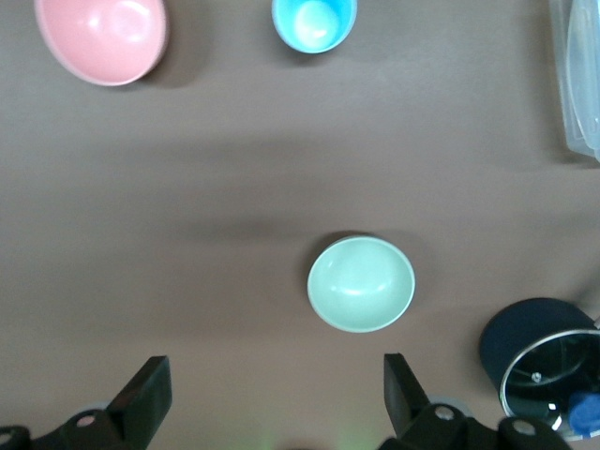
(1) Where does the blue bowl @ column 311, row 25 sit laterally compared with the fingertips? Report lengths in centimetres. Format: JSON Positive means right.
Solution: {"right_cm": 2.4}
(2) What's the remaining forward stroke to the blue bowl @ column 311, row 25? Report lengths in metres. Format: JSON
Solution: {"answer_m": 0.275}
